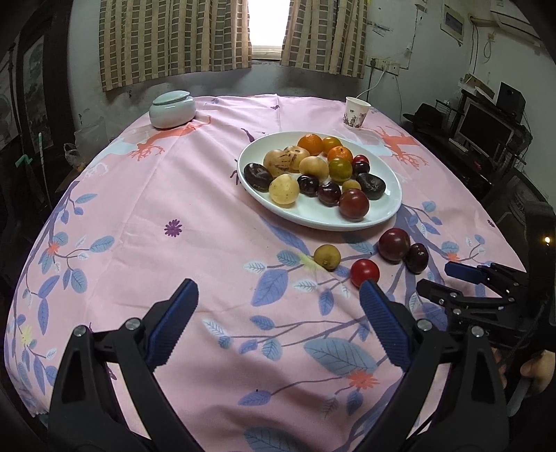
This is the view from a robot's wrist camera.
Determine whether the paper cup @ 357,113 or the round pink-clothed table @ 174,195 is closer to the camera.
round pink-clothed table

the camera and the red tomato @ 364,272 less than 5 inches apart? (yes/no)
no

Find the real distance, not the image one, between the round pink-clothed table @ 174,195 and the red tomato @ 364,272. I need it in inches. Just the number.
10.8

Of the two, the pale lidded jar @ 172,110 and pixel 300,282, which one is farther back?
pale lidded jar @ 172,110

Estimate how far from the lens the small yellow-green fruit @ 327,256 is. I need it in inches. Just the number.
8.3

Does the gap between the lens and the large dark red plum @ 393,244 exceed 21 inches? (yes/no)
no

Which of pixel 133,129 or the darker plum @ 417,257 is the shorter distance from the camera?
darker plum @ 417,257

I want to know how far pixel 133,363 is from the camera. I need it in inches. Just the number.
1.8

